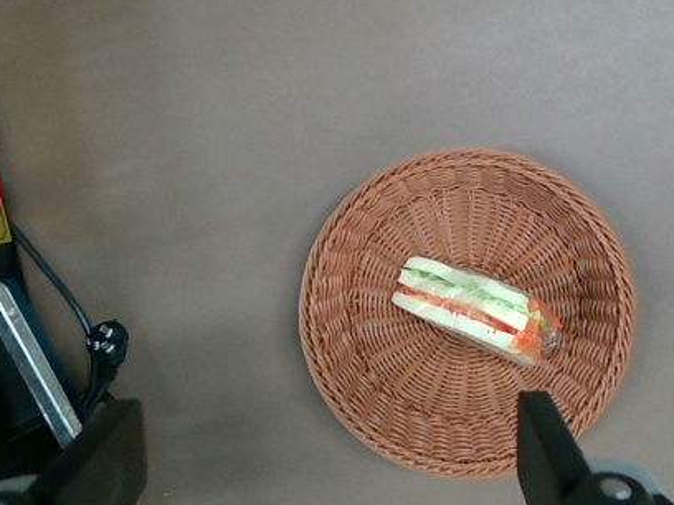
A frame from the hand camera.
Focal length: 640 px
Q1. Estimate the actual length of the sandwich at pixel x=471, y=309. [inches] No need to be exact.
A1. Roughly 6 in.

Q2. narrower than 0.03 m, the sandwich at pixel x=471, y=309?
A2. no

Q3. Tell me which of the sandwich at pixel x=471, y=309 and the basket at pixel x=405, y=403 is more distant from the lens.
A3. The basket is further away.

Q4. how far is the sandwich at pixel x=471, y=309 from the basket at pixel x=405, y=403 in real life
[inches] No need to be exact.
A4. That's roughly 6 in.

